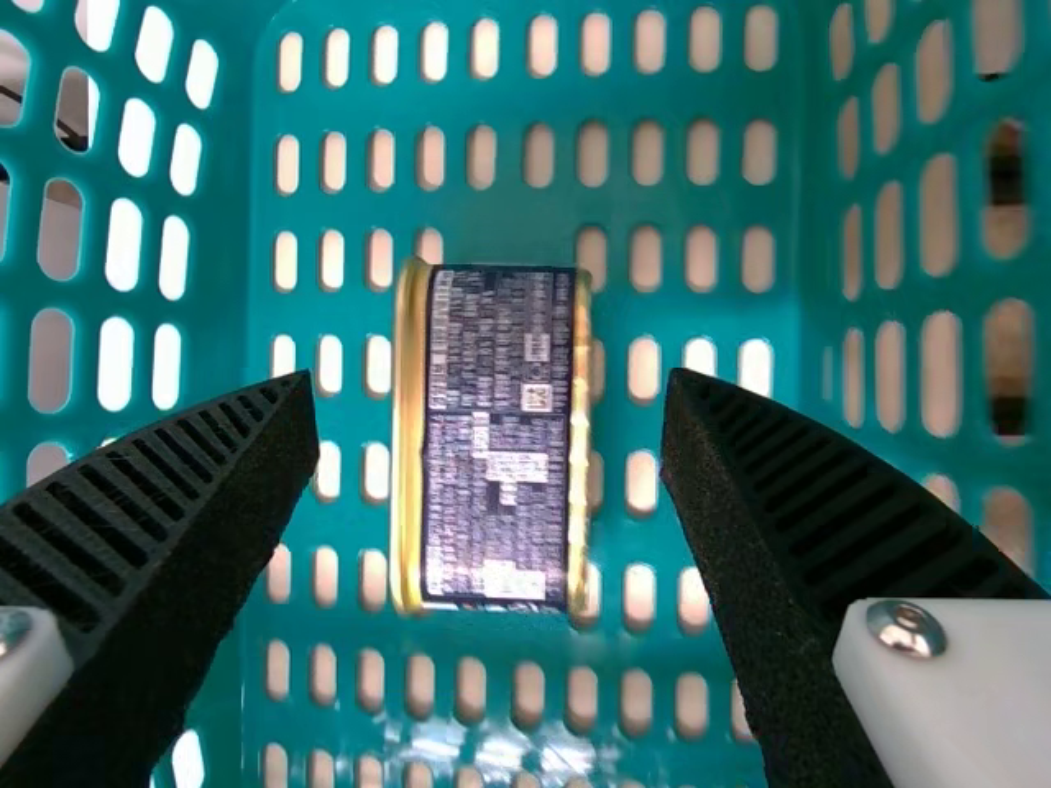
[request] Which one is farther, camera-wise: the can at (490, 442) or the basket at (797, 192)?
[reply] It would be the basket.
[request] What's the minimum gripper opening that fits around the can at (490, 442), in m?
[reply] Approximately 0.050 m.
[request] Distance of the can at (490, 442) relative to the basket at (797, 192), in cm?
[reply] approx 13.1 cm
